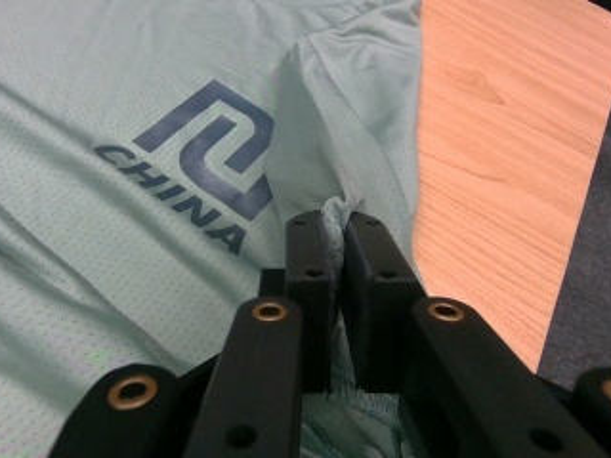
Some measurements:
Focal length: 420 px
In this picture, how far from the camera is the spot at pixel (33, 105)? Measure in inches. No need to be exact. about 7 inches
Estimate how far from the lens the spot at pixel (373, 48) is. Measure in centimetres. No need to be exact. about 24 centimetres
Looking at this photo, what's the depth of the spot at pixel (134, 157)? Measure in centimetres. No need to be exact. about 18 centimetres
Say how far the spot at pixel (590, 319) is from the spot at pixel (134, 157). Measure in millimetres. about 1153 millimetres
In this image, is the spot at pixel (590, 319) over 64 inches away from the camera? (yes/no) no
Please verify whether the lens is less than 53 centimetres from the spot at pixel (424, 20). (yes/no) yes
